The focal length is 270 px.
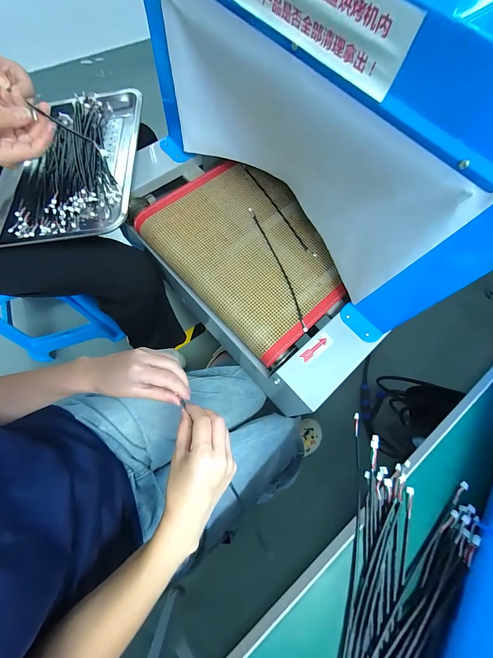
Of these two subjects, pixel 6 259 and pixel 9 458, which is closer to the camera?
pixel 9 458

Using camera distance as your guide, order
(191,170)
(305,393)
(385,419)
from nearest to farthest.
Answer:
(305,393) → (191,170) → (385,419)

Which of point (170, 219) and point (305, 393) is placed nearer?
point (305, 393)

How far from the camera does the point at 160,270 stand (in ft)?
2.025

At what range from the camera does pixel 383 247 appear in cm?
37.7

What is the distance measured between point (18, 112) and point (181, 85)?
27.5 cm

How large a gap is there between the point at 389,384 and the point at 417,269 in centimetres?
79.7

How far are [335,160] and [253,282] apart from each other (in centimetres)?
23.1

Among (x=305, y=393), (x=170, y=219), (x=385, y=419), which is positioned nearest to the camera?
(x=305, y=393)

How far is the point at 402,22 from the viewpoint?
0.720ft

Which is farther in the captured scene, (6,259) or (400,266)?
(6,259)

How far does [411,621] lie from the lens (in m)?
0.240

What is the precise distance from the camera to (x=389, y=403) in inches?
39.12

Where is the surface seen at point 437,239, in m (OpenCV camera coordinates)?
(0.214, -0.100, 0.302)

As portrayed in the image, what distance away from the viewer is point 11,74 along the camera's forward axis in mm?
433

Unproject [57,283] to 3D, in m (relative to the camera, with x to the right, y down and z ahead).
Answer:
(-0.414, -0.100, 0.589)

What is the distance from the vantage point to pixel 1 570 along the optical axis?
226mm

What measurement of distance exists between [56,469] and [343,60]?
547mm

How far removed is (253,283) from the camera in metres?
0.515

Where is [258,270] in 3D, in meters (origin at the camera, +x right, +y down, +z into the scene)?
(0.023, -0.113, 0.520)

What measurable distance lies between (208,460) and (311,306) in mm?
332

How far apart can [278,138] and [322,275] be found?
0.796ft

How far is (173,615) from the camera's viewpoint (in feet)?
2.344
